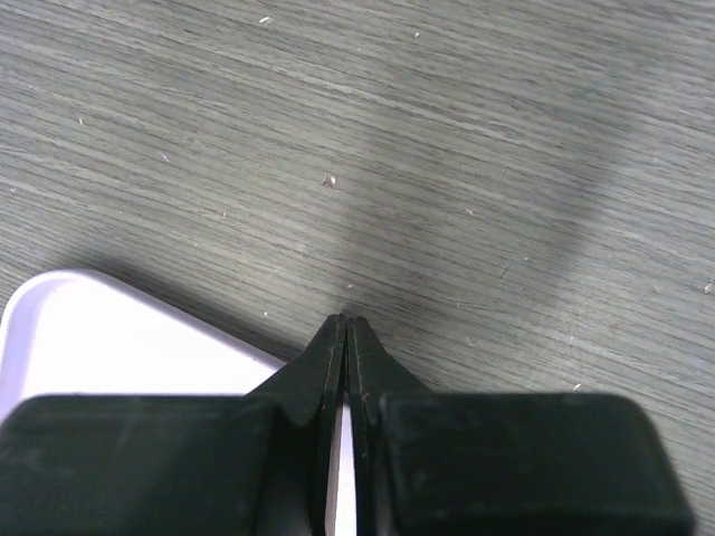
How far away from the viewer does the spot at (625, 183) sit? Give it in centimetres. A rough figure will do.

13 centimetres.

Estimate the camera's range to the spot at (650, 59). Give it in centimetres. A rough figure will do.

12 centimetres.

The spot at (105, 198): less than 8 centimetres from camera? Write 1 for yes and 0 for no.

0

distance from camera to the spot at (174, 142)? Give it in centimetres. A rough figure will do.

15 centimetres.

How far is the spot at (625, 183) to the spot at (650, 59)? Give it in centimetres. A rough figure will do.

3 centimetres.

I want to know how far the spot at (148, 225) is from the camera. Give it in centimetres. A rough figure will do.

16 centimetres.

